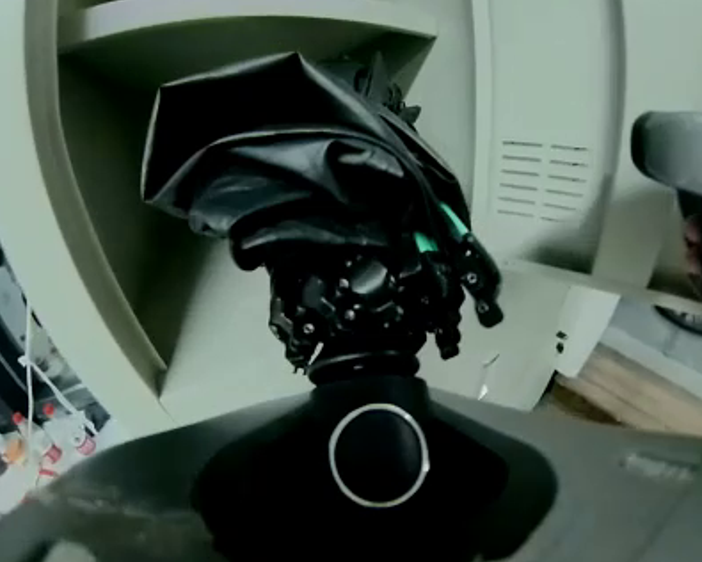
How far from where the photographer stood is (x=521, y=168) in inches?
6.70

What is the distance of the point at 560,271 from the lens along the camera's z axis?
0.594 ft

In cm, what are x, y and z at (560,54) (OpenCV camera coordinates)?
(14.2, -14.7, 11.2)

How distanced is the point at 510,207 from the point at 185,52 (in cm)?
26.0

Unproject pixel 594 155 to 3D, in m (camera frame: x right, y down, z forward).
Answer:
(0.167, -0.081, 0.132)

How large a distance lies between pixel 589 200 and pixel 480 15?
15.1 cm

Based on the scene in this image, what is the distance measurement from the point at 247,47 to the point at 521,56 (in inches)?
7.65

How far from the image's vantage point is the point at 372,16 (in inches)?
5.09

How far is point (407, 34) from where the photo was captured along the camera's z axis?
0.534 feet

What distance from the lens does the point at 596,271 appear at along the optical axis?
0.162 m

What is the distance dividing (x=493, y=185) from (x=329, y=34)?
0.171 meters

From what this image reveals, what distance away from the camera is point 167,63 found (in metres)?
0.122

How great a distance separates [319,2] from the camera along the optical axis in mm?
112

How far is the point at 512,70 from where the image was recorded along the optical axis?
0.137 m

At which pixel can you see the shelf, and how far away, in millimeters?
(246, 18), 102 millimeters
